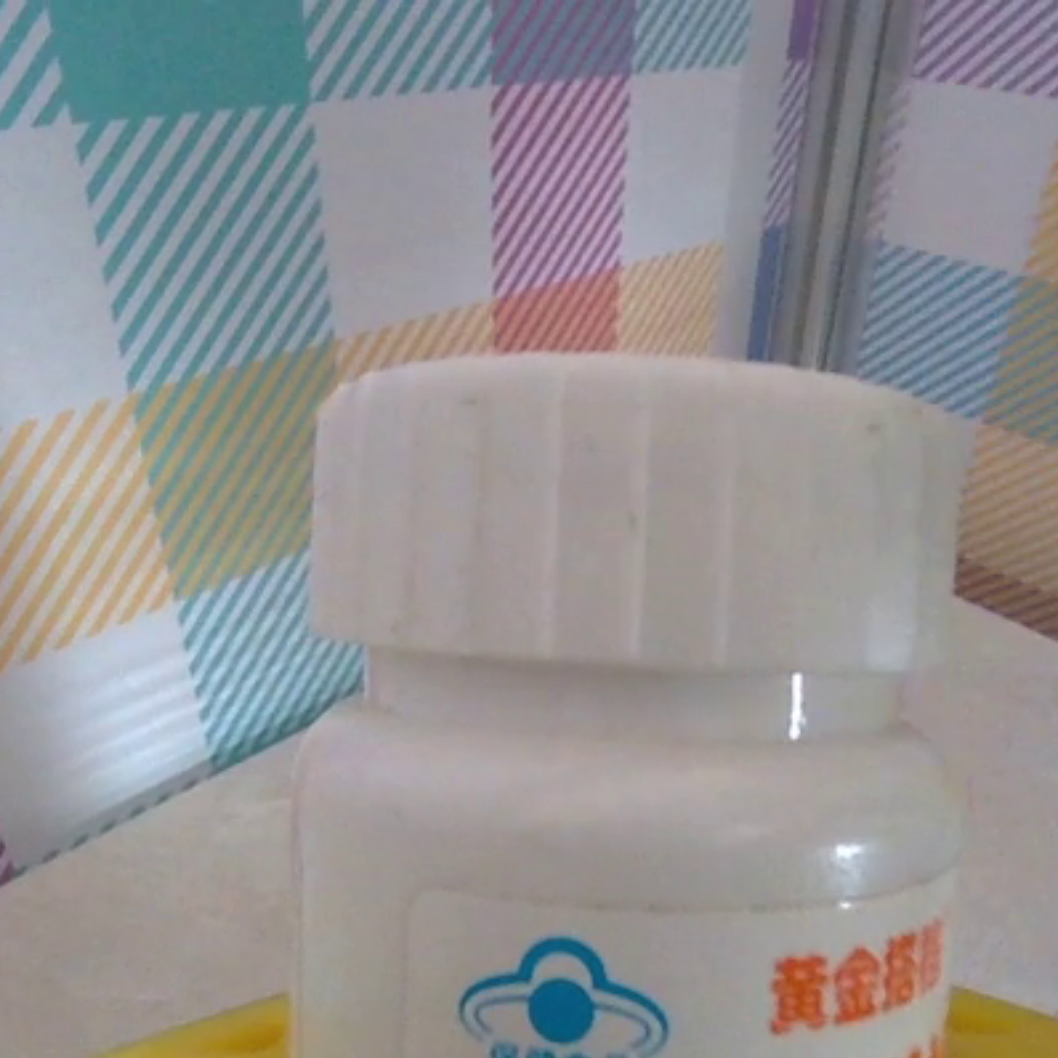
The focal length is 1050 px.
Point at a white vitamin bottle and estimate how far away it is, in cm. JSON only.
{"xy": [631, 905], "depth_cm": 4.9}
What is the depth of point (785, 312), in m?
0.65
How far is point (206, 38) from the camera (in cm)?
34.2
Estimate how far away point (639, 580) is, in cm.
4.9
